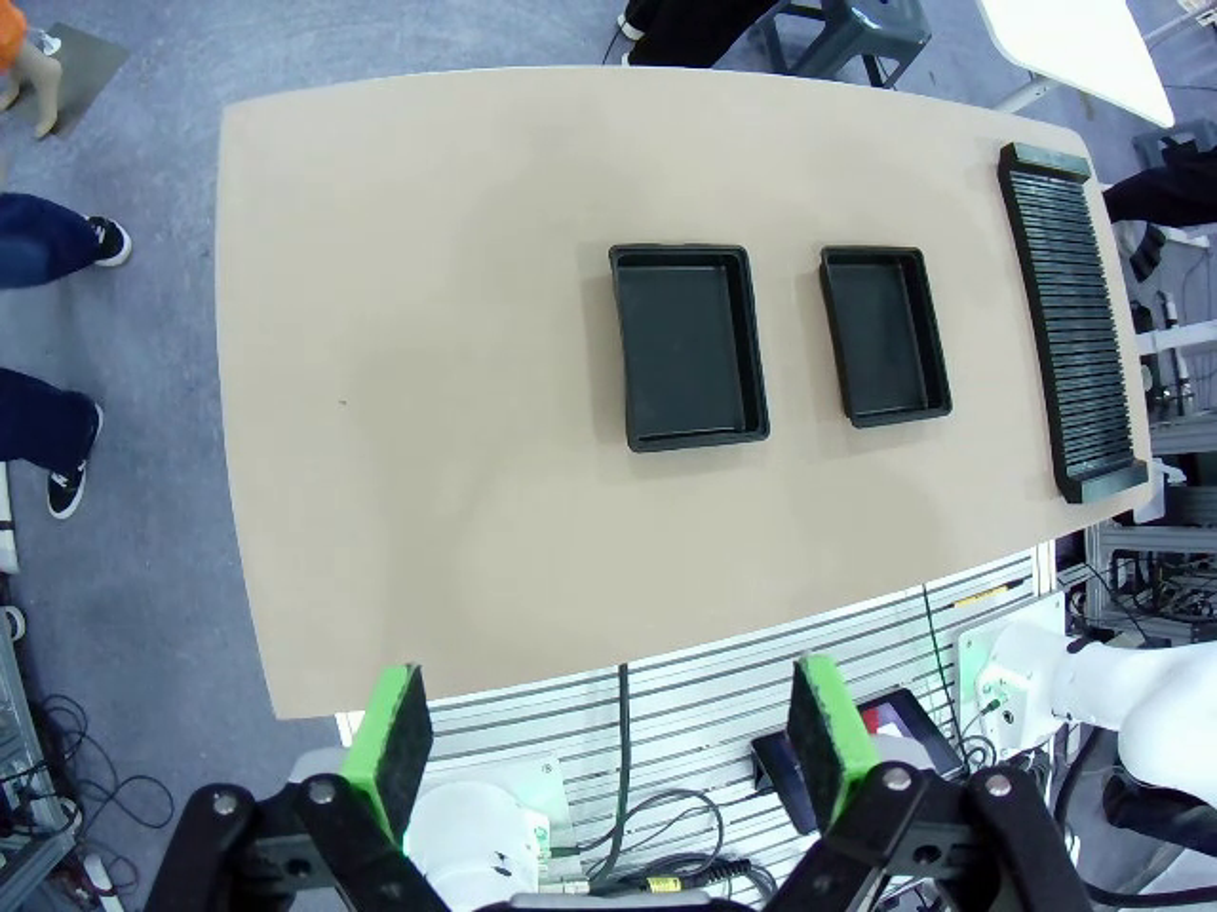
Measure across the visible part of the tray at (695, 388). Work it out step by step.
Actual size ~ 12.6 cm
Opposite edges: (624, 349), (754, 336)
Size in the image = sqrt((754 - 624)**2 + (349 - 336)**2) = 131 px
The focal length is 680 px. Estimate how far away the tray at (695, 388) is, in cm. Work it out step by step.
Distance from the camera = focal length * actual size / size in the image = 680 * 12.6 / 131 = 65.4 cm
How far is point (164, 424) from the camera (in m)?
1.28
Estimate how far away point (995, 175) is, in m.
0.76
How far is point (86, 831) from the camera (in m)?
1.19
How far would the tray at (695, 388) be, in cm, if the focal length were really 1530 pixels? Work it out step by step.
Distance from the camera = focal length * actual size / size in the image = 1530 * 12.6 / 131 = 147.2 cm
